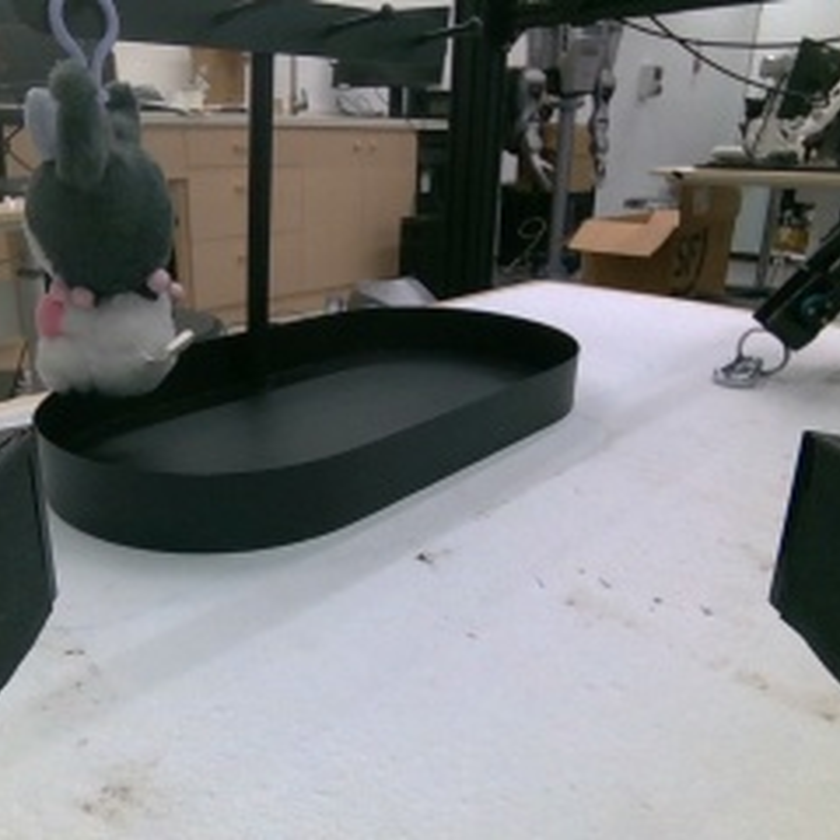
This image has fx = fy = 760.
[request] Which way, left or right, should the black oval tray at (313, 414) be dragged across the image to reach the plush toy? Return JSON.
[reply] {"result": "left"}
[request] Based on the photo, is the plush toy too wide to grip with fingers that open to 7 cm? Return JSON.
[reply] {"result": false}
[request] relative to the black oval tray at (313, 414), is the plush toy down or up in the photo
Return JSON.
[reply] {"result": "up"}
